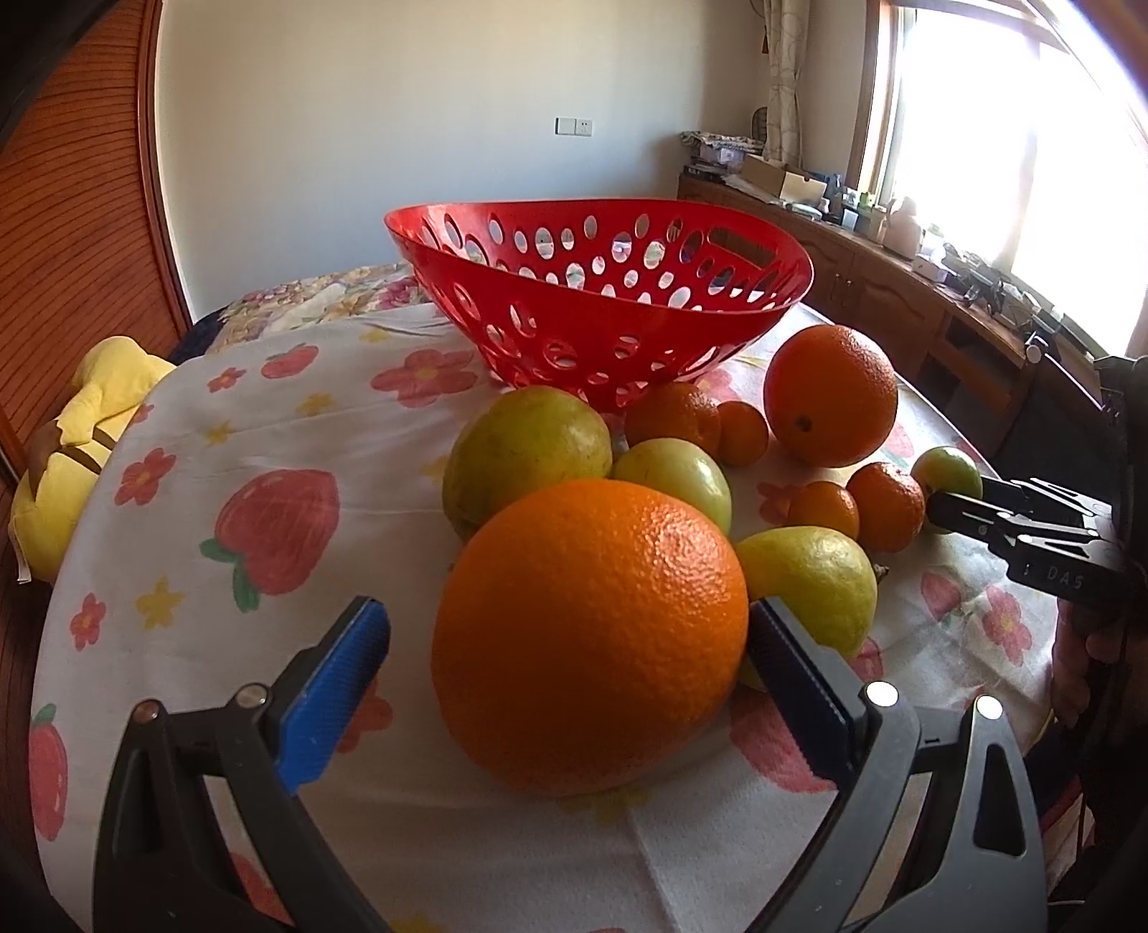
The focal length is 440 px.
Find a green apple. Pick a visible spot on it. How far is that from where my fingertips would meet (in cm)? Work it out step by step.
Where the fingertips would meet: at (569, 590), depth ≈ 13.1 cm
Green apple: at (675, 468), depth ≈ 14.9 cm
Forward = object depth - fingertip depth = 14.9 - 13.1 = 1.8 cm
Right of the fingertips ≈ 3.6 cm
Down from the fingertips ≈ -3.7 cm
Total distance = sqrt(forward^2 + right^2 + down^2) = sqrt(1.8^2 + 3.6^2 + (-3.7)^2) = 5.5 cm
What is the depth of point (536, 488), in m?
0.140
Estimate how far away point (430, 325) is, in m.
0.316
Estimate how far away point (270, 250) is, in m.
1.475
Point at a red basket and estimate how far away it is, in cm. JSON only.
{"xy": [595, 299], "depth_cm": 14.2}
